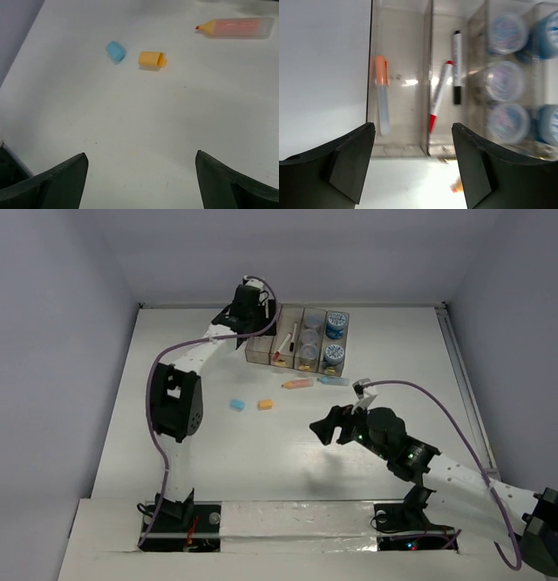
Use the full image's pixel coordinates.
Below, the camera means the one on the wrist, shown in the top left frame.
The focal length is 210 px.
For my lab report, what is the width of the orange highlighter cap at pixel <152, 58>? Around 2.3cm, I'd say.
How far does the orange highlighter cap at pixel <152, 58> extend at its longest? Probably 4.6cm.
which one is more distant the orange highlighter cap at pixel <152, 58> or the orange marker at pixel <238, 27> I think the orange highlighter cap.
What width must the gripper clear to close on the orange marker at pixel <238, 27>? I'd estimate 2.5cm.
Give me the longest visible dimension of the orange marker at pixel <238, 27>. That's around 10.1cm.
